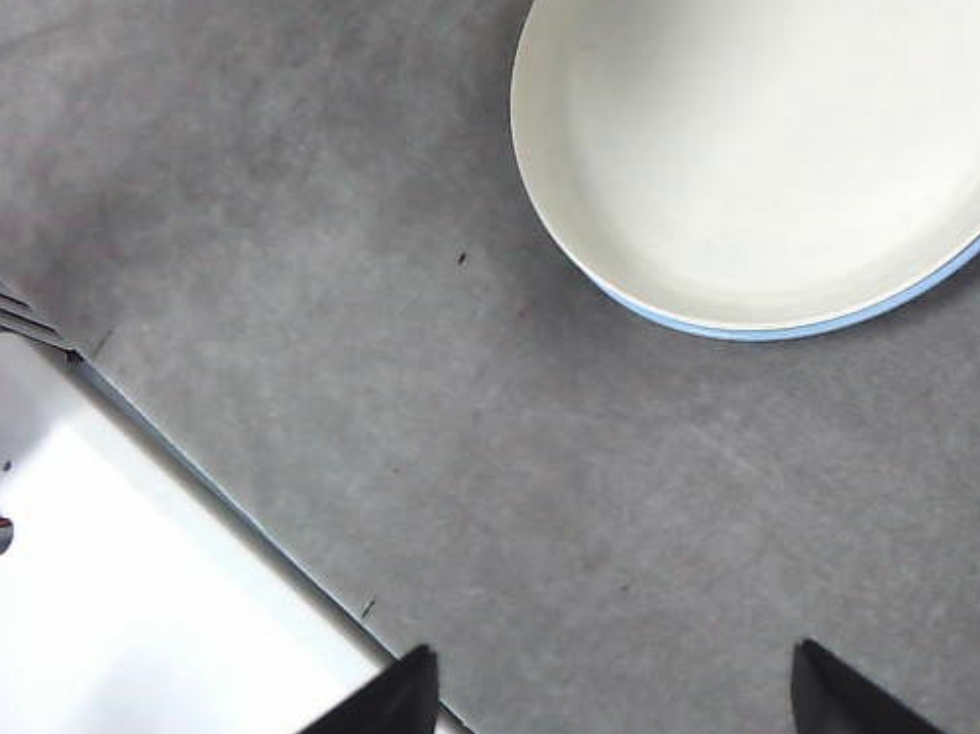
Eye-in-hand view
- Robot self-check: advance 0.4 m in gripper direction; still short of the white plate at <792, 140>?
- Nope
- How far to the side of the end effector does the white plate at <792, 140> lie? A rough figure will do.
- Right 0.07 m
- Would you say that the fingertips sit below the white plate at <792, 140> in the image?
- Yep
